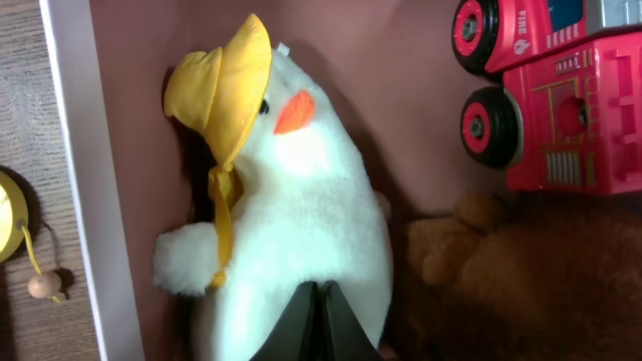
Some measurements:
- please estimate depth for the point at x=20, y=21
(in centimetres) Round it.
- About 15 cm
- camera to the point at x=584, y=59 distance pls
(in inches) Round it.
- About 4 in
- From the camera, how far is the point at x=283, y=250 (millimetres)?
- About 94 mm
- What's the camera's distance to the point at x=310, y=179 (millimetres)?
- About 107 mm
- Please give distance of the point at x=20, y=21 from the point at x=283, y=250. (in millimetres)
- About 164 mm
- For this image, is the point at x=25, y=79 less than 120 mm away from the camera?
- No
